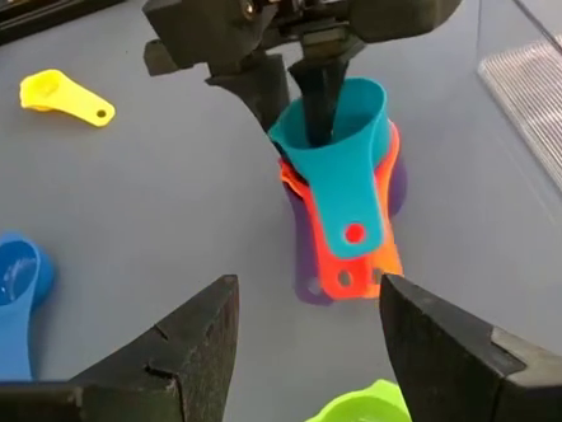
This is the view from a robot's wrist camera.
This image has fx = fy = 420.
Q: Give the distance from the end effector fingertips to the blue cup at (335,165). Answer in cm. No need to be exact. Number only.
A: 14
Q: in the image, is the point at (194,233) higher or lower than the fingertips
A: higher
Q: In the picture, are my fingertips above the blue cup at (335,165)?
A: no
